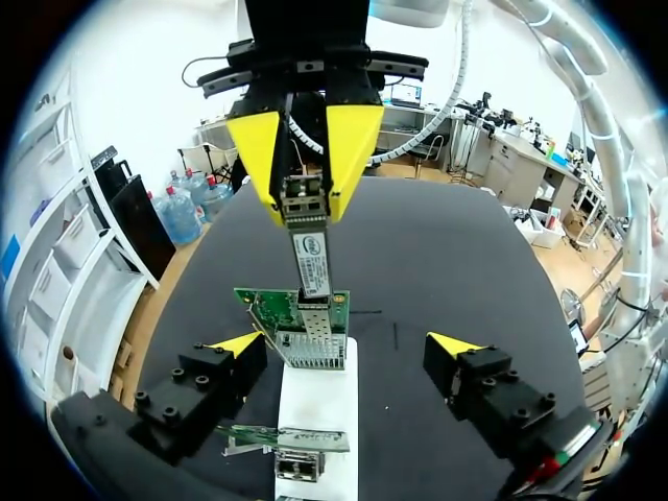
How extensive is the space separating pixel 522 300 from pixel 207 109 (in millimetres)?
3133

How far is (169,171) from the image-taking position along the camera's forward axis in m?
1.542

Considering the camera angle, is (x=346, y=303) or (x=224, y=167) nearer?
(x=346, y=303)

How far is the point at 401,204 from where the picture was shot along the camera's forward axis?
0.442 meters

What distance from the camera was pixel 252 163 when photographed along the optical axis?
3.34 inches

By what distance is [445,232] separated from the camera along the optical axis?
38.0 centimetres

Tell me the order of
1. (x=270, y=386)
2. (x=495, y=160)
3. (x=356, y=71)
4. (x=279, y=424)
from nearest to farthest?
(x=356, y=71)
(x=279, y=424)
(x=270, y=386)
(x=495, y=160)

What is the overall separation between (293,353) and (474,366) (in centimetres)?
13.9

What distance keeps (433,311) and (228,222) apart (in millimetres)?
405

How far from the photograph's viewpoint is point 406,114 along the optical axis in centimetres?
213.9

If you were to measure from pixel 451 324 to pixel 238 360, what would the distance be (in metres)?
0.260

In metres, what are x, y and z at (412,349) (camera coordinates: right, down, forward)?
(0.081, 0.110, 0.233)

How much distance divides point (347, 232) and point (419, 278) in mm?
145

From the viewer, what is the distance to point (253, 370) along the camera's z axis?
0.088m

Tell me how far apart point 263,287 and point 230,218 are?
21.0 cm

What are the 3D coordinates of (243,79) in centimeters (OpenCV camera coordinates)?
(-6.0, -10.5, 9.0)

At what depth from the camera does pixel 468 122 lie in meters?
1.710

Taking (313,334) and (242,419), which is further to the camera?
(242,419)

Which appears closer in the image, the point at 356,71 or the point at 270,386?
the point at 356,71

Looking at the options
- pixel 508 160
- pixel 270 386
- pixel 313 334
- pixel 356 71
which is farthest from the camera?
pixel 508 160

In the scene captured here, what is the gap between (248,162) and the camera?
8.5 cm

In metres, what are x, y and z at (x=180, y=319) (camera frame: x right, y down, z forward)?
(-0.240, 0.094, 0.245)

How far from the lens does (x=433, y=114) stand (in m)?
1.795
